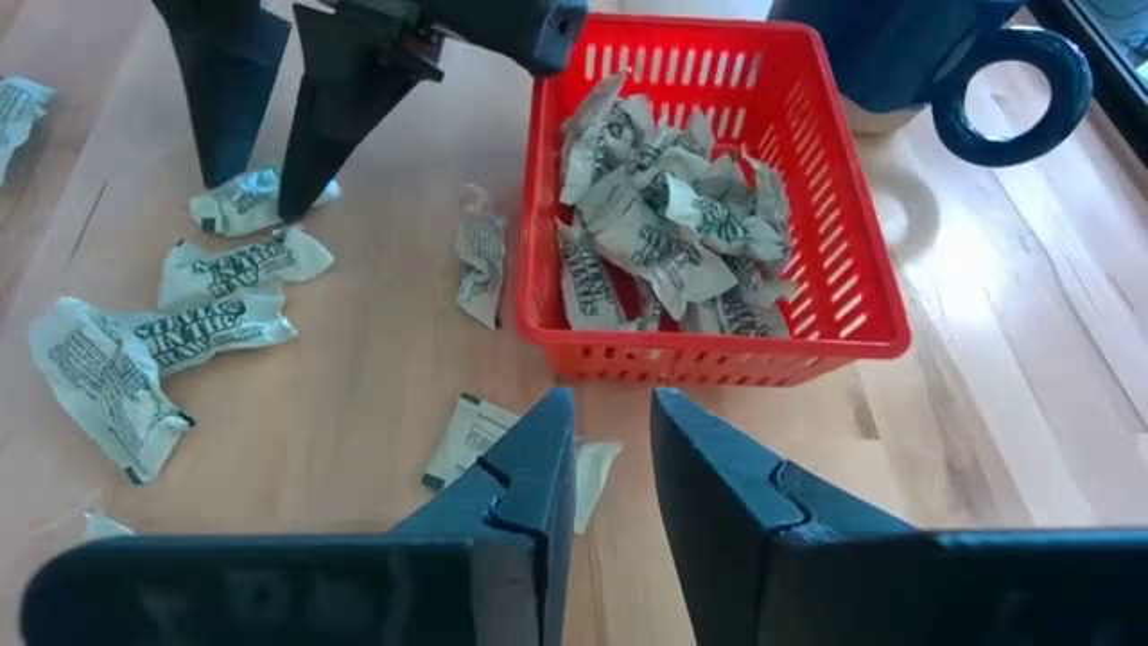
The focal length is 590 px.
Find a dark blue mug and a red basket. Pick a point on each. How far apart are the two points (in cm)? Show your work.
Dark blue mug: pixel (910, 47), depth ~ 27.6 cm
Red basket: pixel (743, 70), depth ~ 25.8 cm
Offset in the image plane ~ 8.8 cm
Depth offset = 27.6 - 25.8 = 1.8 cm
Distance = sqrt(offset in the image plane**2 + depth offset**2) = sqrt(8.8**2 + 1.8**2) = 9.0 cm
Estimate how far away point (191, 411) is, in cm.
18.0
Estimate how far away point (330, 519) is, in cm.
17.4
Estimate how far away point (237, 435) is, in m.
0.18
